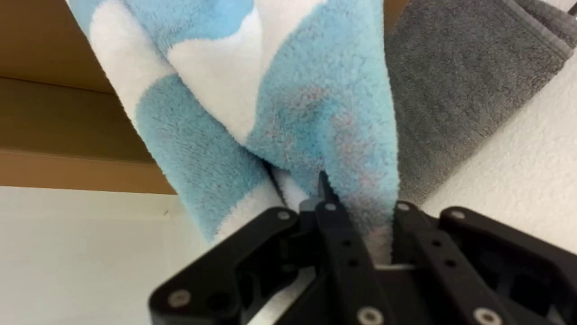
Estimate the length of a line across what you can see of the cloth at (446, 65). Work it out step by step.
Physical size ≈ 14.4 cm
Edge pixels: (400, 17), (502, 123)
Apparent size = sqrt((502 - 400)^2 + (123 - 17)^2) = 147 px
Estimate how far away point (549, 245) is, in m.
0.10
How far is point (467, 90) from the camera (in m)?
0.29
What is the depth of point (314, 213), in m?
0.12
